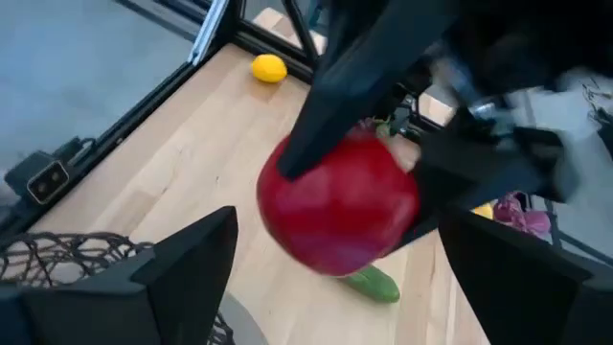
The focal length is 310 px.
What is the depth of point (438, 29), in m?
0.095
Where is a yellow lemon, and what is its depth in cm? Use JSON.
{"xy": [269, 68], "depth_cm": 58.7}
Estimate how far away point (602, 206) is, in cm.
252.3
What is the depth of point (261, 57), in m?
0.587
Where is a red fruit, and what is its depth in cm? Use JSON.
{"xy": [339, 214], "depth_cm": 11.4}
